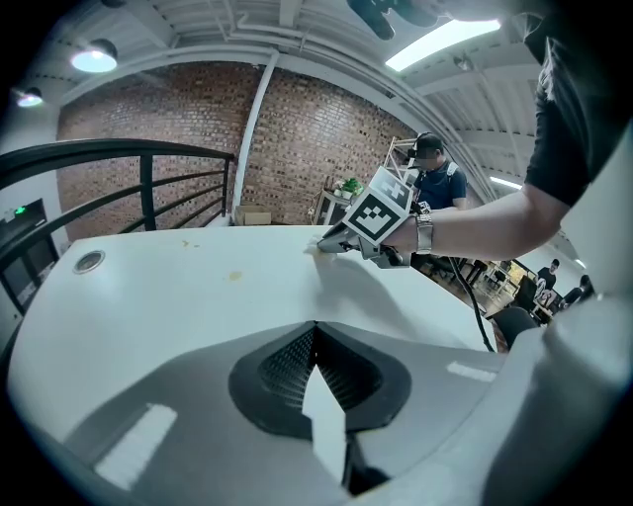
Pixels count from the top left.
As the crow flies, the stain located at (233, 277) to point (197, 342) is 103mm.
For the stain located at (233, 277) versus point (395, 305), the deeper object is point (395, 305).
Of point (316, 141) and point (272, 219), the more distant from the viewpoint is point (272, 219).
From where the picture was taken, point (375, 321) is about 194mm away.
From the viewpoint of this photo, point (306, 267) is 269mm away.
Depth-wise, of point (292, 294) and point (197, 342), the nearer is point (197, 342).
